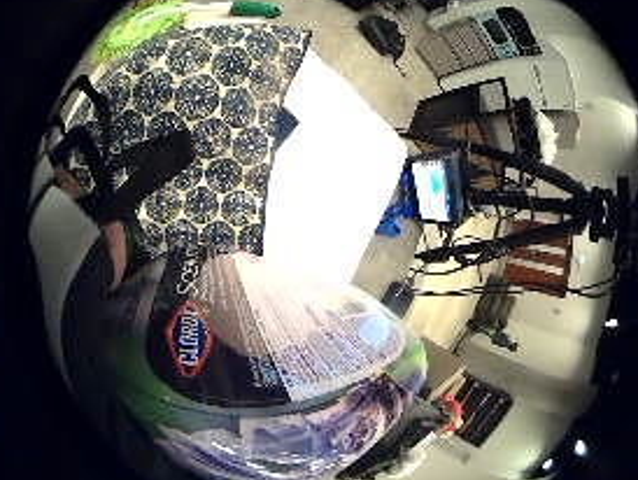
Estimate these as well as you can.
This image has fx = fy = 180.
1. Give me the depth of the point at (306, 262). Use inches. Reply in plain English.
Looking through the camera, the point at (306, 262) is about 9.4 inches away.
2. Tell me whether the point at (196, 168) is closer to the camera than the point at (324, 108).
yes
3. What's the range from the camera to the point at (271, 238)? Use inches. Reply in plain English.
The camera is separated from the point at (271, 238) by 8.5 inches.
